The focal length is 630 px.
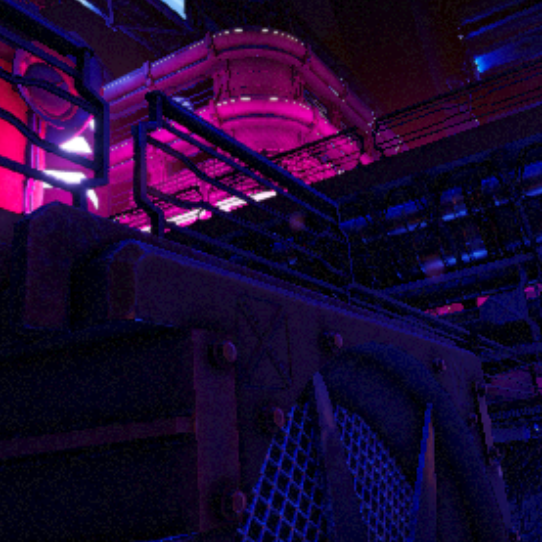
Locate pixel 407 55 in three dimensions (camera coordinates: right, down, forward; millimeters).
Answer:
(14870, -23145, 64591)

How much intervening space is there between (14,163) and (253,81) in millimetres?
35133

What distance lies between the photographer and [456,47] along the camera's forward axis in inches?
2880

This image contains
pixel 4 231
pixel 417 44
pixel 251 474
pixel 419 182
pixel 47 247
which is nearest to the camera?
pixel 47 247

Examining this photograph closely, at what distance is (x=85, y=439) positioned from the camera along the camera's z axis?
2.06 m

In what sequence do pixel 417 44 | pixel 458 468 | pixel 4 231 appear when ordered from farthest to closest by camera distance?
pixel 417 44 > pixel 458 468 > pixel 4 231

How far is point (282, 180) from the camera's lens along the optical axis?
5.50 metres

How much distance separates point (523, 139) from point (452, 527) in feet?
35.7

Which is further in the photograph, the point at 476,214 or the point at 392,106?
the point at 392,106

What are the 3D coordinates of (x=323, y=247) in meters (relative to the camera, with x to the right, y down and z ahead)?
(1.55, -0.68, 17.17)

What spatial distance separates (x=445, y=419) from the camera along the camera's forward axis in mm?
4520

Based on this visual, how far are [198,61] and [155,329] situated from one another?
38.3m

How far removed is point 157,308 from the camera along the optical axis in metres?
2.10

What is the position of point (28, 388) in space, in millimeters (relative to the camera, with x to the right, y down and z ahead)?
(-825, 402, 2351)

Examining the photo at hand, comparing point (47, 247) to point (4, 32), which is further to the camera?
point (4, 32)

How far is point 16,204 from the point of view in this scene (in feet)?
94.6

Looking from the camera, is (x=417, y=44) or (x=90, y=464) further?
(x=417, y=44)

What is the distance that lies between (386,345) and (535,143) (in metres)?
12.0

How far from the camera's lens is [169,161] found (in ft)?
126

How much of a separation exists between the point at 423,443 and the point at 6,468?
2649mm

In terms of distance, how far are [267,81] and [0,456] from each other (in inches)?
1443

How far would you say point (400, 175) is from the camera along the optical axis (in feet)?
49.1

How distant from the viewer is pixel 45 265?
2069mm
